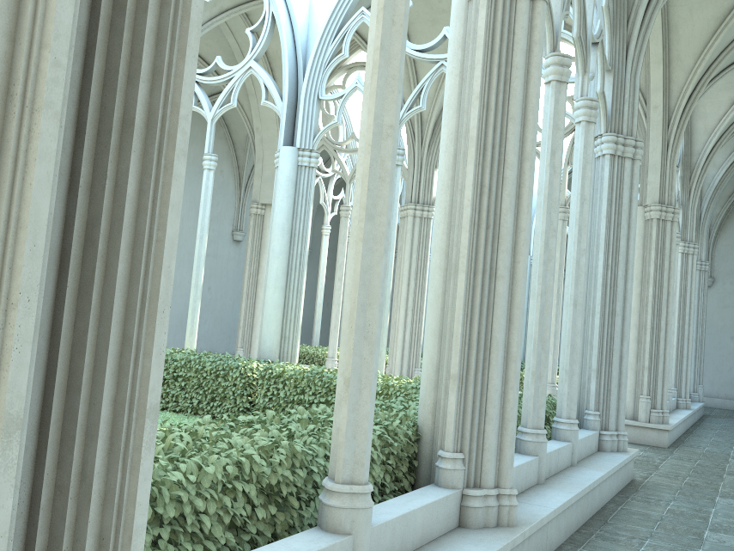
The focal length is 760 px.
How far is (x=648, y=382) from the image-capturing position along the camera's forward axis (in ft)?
42.6

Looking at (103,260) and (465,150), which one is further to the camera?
(465,150)

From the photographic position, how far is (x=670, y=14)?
12591 millimetres

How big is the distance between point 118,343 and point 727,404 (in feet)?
82.8

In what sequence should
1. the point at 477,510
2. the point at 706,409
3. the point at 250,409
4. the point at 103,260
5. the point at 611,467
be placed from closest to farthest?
the point at 103,260 < the point at 477,510 < the point at 611,467 < the point at 250,409 < the point at 706,409

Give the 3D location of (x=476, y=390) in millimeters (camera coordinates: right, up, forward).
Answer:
(697, -730, 4869)

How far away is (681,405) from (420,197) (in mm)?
7506

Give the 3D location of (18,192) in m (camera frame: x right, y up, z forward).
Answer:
(-0.72, 0.17, 1.56)

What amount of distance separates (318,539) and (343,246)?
42.7 ft

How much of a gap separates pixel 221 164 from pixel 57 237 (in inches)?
832

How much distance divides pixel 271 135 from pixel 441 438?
12997 mm

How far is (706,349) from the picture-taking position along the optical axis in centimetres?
2445

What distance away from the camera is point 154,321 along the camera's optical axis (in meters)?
1.91

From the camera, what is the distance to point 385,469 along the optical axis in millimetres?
4766

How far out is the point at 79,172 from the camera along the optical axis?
6.20 feet

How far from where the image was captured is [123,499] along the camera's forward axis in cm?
187

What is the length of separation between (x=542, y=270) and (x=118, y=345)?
5133 mm

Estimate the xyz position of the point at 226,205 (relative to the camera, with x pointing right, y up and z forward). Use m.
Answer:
(-4.24, 2.09, 22.78)

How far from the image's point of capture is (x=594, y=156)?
30.7 feet

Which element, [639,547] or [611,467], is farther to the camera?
[611,467]

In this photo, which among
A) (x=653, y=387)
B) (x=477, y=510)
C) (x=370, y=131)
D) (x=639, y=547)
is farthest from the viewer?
(x=653, y=387)

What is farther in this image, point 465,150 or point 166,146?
point 465,150

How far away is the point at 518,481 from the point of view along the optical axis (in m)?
5.90
